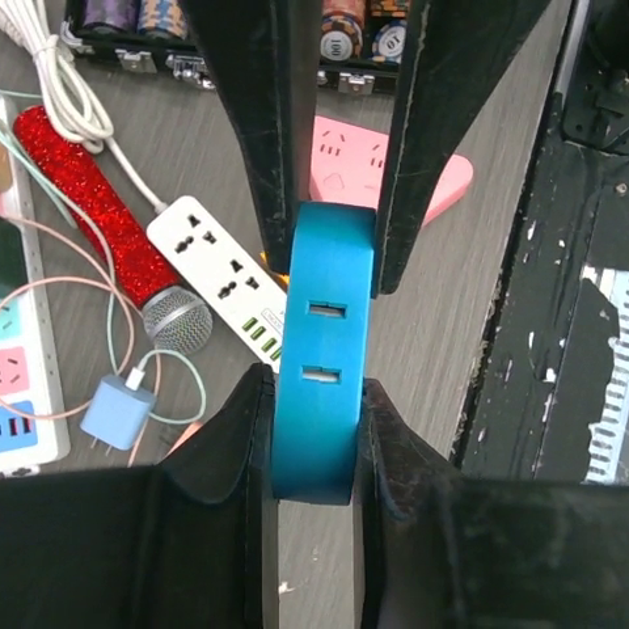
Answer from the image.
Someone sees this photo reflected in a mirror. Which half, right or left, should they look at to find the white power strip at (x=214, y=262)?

Right

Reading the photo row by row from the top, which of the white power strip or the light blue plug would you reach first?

The white power strip

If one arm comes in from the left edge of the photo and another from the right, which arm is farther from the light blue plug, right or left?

Right

